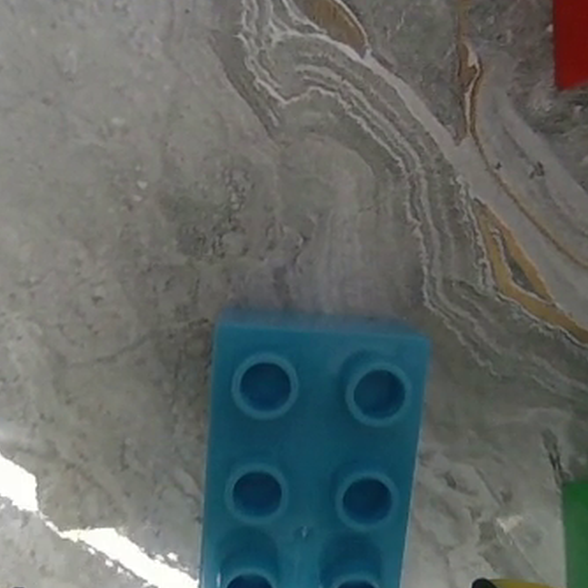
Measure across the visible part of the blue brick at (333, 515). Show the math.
Actual span ≈ 3.1 cm
Endpoints: (205, 507), (407, 520)
Span in pixels = √((407 - 205)² + (520 - 507)²) = 202 px
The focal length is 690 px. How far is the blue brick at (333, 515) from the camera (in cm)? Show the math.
Depth = focal length × actual span / span in pixels = 690 × 3.1 / 202 = 10.6 cm
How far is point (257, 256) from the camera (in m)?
0.117
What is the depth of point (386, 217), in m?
0.115
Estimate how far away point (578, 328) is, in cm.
11.9
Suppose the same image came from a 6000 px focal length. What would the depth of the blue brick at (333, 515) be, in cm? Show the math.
Depth = focal length × actual span / span in pixels = 6000 × 3.1 / 202 = 92.1 cm
